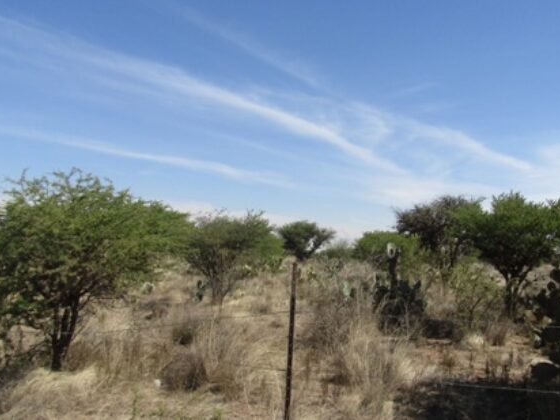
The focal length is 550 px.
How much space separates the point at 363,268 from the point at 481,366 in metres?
7.10

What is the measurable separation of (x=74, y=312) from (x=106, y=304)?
1.83 ft

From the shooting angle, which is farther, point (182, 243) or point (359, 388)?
point (182, 243)

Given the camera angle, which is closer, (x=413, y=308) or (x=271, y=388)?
(x=271, y=388)

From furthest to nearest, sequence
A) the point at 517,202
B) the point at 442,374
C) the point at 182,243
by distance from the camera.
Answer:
the point at 517,202 > the point at 182,243 > the point at 442,374

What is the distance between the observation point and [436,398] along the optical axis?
6010 millimetres

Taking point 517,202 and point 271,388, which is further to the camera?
point 517,202

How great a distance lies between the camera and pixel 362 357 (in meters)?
6.58

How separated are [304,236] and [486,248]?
26.4m

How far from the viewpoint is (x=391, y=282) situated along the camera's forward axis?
1004cm

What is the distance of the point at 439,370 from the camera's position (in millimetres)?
6967

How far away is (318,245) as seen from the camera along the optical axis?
122 ft

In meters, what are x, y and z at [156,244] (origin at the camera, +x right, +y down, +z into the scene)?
(-1.54, 0.44, 7.11)

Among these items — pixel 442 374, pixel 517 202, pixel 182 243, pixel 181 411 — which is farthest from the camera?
pixel 517 202

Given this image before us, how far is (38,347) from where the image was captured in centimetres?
712

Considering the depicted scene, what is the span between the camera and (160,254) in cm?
737

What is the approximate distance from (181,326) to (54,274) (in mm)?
2639

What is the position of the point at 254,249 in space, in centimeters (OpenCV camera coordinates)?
(-74, 118, 1653)

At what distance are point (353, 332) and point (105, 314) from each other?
177 inches

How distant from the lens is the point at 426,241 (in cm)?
2419

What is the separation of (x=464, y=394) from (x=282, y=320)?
5.03 meters

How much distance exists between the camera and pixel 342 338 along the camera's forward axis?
25.4ft

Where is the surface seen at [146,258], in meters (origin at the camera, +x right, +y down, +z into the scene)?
(-1.68, 0.62, 7.19)
